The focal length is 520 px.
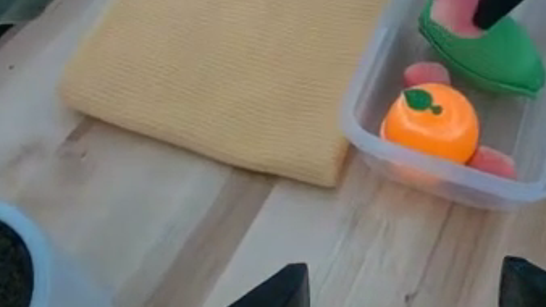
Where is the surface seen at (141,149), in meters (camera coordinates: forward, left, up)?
(0.334, 0.078, 0.002)

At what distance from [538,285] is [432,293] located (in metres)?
0.194

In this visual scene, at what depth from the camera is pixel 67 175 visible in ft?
1.078

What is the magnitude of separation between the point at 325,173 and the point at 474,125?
87 millimetres

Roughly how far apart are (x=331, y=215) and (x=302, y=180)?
2.7 cm

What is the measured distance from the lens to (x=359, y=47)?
0.324 m

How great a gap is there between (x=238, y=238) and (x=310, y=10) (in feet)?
0.501

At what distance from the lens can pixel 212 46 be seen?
344 millimetres

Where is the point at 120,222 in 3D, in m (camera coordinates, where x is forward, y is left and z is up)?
(0.308, 0.084, -0.039)

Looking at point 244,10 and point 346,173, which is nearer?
point 346,173

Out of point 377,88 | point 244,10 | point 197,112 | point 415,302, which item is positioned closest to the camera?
point 415,302

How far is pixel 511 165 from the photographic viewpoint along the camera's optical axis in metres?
0.278

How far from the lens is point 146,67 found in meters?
0.340

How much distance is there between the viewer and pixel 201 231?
300mm

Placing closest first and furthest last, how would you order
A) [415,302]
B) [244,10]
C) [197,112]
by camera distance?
1. [415,302]
2. [197,112]
3. [244,10]

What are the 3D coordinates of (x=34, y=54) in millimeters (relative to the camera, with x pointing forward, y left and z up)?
(386, 158, 66)

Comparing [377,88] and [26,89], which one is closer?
[377,88]

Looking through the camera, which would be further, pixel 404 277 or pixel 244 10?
pixel 244 10

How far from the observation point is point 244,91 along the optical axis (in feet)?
1.078

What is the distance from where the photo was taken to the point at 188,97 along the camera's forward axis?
1.085 ft

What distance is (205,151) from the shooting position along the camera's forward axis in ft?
1.051

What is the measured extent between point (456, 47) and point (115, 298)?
243 millimetres

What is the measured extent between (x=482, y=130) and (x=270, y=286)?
26.5 centimetres
